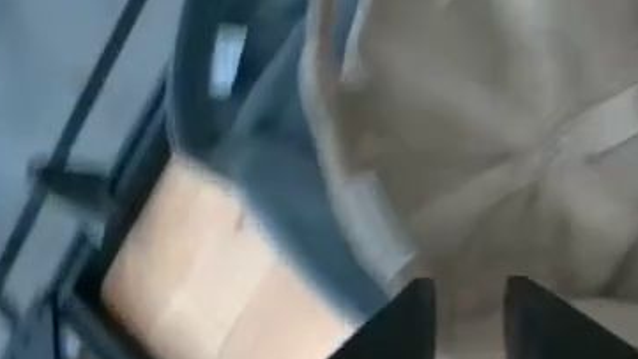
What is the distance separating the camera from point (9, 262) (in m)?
1.810

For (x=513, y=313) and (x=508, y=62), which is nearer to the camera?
(x=513, y=313)

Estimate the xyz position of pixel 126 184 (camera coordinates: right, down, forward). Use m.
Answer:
(-0.110, 0.004, 0.353)

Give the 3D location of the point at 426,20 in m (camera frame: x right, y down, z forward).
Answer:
(0.044, -0.064, 0.229)

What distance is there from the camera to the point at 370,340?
3.04 inches

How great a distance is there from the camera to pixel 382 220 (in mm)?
168

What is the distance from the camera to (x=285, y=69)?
298 mm

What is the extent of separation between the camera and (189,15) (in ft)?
0.985

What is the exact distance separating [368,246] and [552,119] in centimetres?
9.3

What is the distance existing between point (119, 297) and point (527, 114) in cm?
26.7

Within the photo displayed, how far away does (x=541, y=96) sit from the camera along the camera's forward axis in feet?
0.686

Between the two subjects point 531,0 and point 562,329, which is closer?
point 562,329

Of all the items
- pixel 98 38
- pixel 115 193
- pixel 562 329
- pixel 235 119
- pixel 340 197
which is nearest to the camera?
pixel 562 329

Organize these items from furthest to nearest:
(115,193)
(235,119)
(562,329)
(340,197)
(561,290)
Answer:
(115,193) → (235,119) → (561,290) → (340,197) → (562,329)

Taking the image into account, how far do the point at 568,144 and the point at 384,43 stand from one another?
0.265 feet

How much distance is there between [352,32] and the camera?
0.719ft

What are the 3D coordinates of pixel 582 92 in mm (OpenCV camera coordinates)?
(97, -32, 200)

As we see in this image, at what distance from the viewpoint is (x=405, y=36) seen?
0.229 meters

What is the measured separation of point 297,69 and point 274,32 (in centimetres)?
3.3

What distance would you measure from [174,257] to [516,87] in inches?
8.70

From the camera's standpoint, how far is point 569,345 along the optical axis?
0.236 feet

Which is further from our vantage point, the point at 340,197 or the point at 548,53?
the point at 548,53
